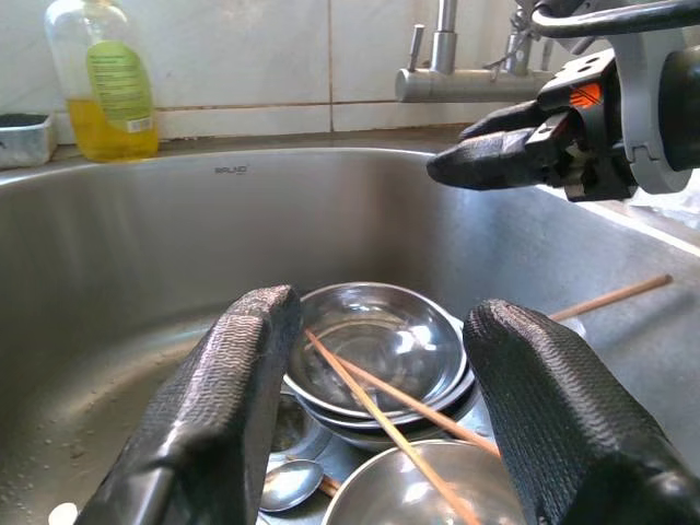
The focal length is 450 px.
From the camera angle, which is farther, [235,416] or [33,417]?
[33,417]

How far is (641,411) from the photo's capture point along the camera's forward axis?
0.062m

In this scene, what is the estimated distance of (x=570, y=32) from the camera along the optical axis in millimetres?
165

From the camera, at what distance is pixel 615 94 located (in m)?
0.191

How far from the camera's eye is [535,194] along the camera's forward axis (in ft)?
1.171

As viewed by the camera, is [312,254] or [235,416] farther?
[312,254]

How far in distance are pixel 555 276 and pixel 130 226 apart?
38.1 centimetres

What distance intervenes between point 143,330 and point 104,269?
0.077 metres

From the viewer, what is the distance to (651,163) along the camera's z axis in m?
0.174

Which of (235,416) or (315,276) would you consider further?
(315,276)

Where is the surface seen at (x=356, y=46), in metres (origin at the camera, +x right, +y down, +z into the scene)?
(0.002, -0.240, 0.492)

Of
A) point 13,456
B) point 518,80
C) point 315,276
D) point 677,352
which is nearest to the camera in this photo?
point 677,352

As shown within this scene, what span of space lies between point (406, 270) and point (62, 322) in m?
0.332

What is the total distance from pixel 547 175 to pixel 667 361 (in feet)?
0.476

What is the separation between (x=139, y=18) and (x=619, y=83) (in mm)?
426

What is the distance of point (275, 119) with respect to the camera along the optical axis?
49.8 cm

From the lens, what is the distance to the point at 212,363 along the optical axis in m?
0.066

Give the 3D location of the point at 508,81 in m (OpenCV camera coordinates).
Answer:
(0.153, -0.179, 0.437)

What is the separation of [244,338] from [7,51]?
49.0cm

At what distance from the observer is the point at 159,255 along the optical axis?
44.5 cm

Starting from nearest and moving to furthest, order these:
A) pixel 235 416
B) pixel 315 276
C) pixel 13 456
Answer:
pixel 235 416, pixel 13 456, pixel 315 276

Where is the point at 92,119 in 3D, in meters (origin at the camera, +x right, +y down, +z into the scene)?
(-0.231, -0.126, 0.389)

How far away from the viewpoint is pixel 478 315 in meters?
0.102
